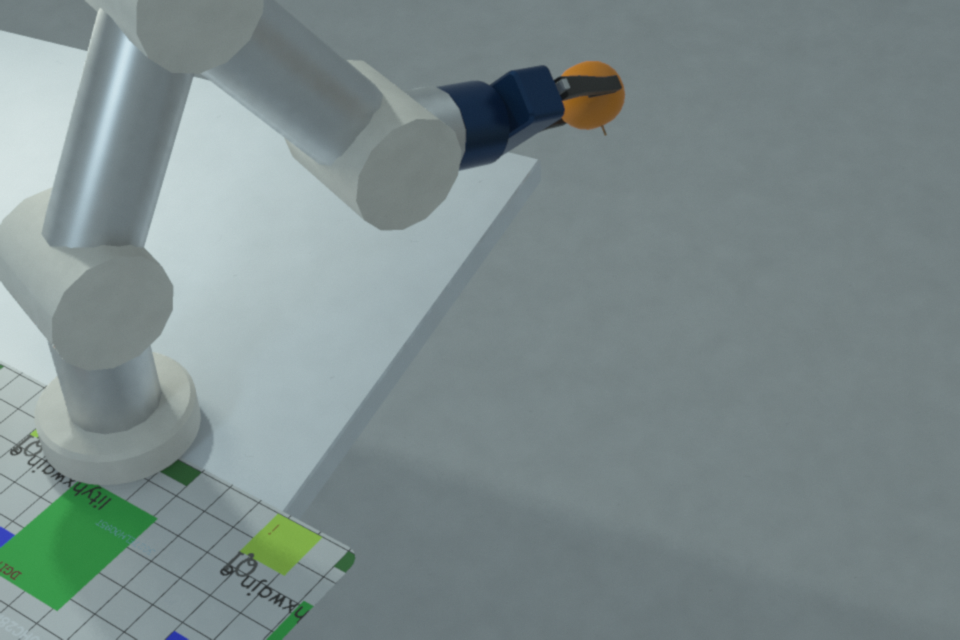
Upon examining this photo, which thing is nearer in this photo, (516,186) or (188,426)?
(188,426)

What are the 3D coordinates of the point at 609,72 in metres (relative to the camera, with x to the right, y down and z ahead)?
(0.120, -0.228, 1.537)

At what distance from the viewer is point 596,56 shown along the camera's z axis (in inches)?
129.83

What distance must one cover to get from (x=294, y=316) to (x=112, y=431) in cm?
22.4

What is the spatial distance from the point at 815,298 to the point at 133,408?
160.6cm

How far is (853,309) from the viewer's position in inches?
106.56

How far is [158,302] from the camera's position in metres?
1.29

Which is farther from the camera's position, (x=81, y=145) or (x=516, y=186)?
(x=516, y=186)

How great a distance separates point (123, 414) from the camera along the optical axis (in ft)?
4.46

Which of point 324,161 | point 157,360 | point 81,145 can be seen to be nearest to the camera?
point 81,145

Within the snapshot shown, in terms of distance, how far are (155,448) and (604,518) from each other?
114.0 cm

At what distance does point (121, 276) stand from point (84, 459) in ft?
0.59

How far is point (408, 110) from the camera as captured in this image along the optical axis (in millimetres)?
1327

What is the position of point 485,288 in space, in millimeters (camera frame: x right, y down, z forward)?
(9, -53, 2785)

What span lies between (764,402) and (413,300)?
1.15 metres

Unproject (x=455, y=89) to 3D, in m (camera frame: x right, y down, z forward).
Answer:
(-0.021, -0.196, 1.418)

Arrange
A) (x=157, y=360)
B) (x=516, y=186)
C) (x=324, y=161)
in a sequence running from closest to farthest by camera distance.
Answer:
(x=324, y=161) → (x=157, y=360) → (x=516, y=186)

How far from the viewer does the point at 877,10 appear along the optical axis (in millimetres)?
3380

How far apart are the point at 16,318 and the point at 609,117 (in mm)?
578

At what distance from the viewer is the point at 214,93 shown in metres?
1.80

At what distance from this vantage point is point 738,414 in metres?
2.54

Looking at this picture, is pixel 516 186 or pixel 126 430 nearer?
pixel 126 430

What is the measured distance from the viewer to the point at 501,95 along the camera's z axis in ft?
4.72
